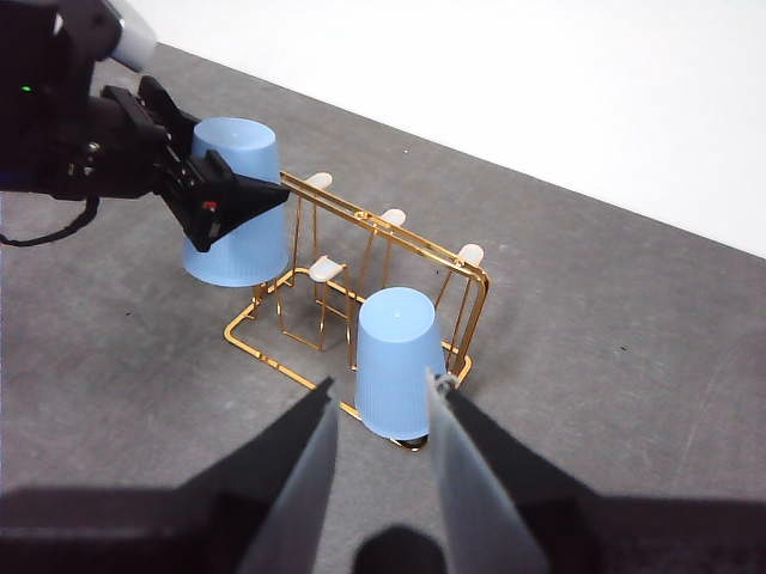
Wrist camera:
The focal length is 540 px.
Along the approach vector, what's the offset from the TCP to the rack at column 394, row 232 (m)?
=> around 0.293 m
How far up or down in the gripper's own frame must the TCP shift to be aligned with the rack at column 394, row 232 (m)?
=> down: 0.042 m
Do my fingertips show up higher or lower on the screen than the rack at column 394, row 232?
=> lower
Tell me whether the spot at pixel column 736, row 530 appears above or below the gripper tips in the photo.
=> below
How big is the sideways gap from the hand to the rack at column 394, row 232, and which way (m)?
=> right: 0.002 m
